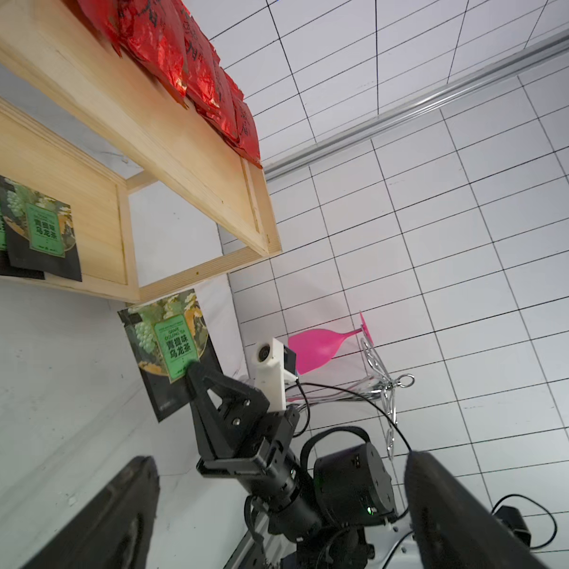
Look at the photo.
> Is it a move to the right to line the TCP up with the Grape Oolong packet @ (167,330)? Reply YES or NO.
NO
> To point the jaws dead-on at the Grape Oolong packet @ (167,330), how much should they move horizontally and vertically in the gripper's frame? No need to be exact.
In the gripper's own frame, pointing the fingers straight at the Grape Oolong packet @ (167,330) calls for a shift of 9 centimeters left and 7 centimeters down.
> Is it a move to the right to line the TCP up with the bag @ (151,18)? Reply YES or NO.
NO
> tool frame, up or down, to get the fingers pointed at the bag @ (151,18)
In the end effector's frame, the vertical direction toward the bag @ (151,18) is up.
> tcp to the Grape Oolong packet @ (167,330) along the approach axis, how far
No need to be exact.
Only counting the approach direction, the Grape Oolong packet @ (167,330) is forward of the fingertip plane by 17 centimeters.
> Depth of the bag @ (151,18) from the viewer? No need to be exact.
Seen from the camera, the bag @ (151,18) lies at a depth of 19 centimeters.
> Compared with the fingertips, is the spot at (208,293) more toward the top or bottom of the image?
The spot at (208,293) is nearer the top of the image than the fingertips.
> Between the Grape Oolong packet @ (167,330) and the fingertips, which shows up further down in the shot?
The fingertips are further down in the shot.
